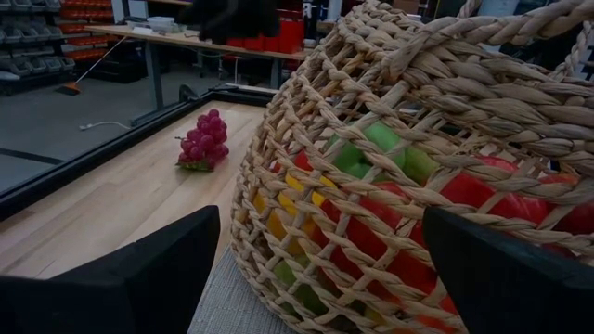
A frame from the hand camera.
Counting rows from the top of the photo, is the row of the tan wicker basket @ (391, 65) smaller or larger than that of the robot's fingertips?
smaller
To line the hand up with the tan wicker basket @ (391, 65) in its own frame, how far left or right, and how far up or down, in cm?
right 3.0 centimeters, then up 5.4 centimeters
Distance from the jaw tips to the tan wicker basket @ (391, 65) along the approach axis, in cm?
4.4 centimeters
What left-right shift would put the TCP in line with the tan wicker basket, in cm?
right 3.0 centimeters
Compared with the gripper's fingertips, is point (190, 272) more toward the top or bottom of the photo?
bottom
